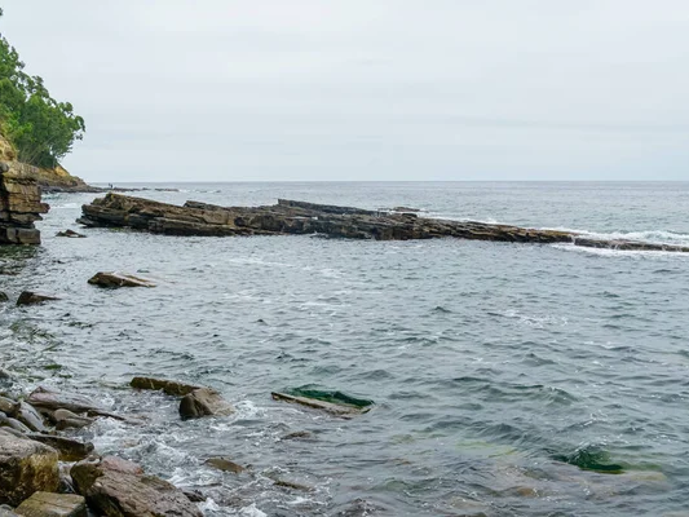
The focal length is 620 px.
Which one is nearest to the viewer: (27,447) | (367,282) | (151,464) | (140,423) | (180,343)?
(27,447)

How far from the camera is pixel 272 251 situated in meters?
48.6

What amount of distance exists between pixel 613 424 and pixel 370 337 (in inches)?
374

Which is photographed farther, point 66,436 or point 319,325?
point 319,325

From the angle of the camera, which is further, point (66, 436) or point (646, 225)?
point (646, 225)

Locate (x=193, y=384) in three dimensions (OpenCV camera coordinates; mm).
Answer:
(-3806, 3174, 15805)

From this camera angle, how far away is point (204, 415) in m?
13.9

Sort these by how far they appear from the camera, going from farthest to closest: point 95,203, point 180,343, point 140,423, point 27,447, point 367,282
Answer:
point 95,203 > point 367,282 > point 180,343 > point 140,423 > point 27,447

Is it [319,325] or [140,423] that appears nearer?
[140,423]

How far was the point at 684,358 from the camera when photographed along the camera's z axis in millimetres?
18660

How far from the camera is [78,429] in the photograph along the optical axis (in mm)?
12687

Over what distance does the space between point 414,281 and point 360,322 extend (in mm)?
10838

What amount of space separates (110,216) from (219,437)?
2035 inches

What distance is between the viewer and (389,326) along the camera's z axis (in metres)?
23.4

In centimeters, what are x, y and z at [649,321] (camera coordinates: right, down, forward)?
(1181, 243, 2394)

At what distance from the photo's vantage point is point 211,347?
66.2ft

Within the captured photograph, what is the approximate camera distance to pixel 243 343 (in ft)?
68.2

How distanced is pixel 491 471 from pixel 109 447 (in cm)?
711

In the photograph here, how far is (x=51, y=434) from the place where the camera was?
37.1ft

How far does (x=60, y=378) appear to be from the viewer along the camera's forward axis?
16.2 meters

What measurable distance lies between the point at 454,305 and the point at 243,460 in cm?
1724

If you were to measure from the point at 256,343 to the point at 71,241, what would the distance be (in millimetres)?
33444

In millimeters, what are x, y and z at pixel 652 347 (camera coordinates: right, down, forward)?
(9923, 2856, 19948)
